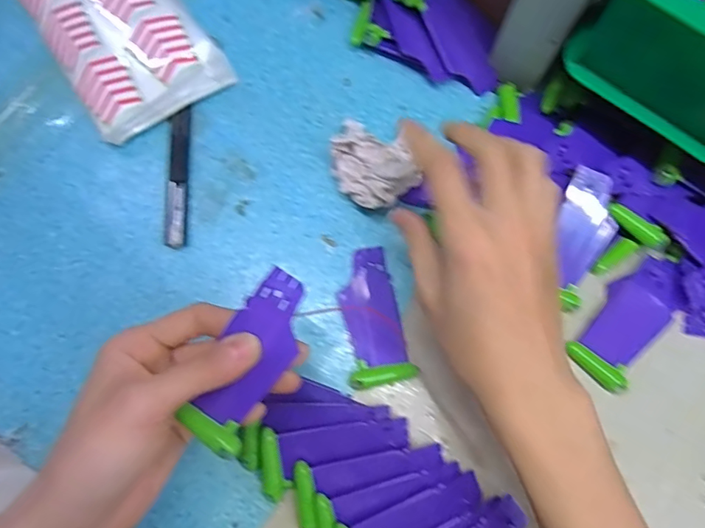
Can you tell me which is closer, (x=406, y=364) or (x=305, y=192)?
(x=406, y=364)

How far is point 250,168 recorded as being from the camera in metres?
0.364

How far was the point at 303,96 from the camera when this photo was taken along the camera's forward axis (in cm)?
37.8

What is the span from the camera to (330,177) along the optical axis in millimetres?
359

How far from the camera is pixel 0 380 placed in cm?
32.0

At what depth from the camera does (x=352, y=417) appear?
30.7cm

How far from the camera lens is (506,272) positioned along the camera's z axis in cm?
22.6

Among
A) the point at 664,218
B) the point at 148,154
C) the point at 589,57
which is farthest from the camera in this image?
the point at 148,154

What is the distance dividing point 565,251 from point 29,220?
369 millimetres

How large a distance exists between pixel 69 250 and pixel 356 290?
200 millimetres

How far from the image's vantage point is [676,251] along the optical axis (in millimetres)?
343

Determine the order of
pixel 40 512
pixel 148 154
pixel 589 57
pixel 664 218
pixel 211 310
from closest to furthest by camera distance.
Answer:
pixel 40 512, pixel 211 310, pixel 589 57, pixel 664 218, pixel 148 154

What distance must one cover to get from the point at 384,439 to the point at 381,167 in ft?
0.563

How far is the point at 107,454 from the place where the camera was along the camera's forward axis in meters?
0.206

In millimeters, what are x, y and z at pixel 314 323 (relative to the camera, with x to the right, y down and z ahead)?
(-25, 40, 332)

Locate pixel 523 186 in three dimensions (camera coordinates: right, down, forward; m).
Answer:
(0.086, -0.039, 0.248)

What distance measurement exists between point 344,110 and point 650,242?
9.13 inches

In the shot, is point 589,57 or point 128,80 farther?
point 128,80

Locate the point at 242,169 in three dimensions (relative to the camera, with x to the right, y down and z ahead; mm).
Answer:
(-81, -69, 363)

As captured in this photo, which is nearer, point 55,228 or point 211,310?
point 211,310

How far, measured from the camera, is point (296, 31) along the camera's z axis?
1.286 ft

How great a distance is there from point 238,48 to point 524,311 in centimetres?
29.5

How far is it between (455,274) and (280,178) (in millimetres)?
174
